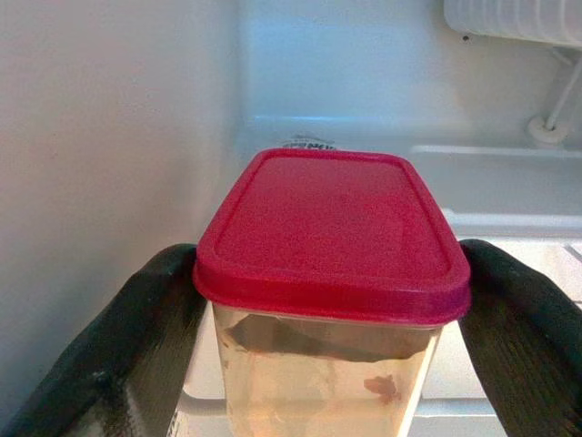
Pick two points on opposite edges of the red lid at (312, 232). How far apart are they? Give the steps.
Actual size ≈ 5.9 cm
Endpoints: (209, 225), (457, 243)
Size in pixels = √((457 − 209)² + (243 − 225)²) = 249 px
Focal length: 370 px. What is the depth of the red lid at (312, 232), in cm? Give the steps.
Distance = focal length × actual size ÷ size in pixels = 370 × 5.9 ÷ 249 = 8.8 cm
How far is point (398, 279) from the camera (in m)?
0.073
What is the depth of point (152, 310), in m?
0.067
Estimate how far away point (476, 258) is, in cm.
8.3
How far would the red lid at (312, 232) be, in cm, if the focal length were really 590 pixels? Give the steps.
Distance = focal length × actual size ÷ size in pixels = 590 × 5.9 ÷ 249 = 14.0 cm
